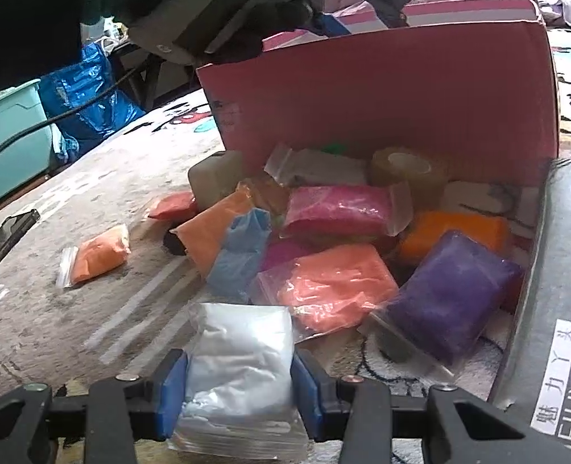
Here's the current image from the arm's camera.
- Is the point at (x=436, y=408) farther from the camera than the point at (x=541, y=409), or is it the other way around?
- Farther: the point at (x=541, y=409)
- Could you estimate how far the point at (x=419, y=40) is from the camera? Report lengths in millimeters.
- Its depth is about 230 millimeters.
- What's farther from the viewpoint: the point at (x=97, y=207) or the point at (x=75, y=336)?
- The point at (x=97, y=207) is further away.
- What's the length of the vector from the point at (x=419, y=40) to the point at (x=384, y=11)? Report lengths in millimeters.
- Estimated: 65 millimeters.
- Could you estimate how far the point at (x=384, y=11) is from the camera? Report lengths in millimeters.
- The depth is 275 millimeters.
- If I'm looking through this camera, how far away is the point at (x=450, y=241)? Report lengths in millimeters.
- 186 millimeters or so.
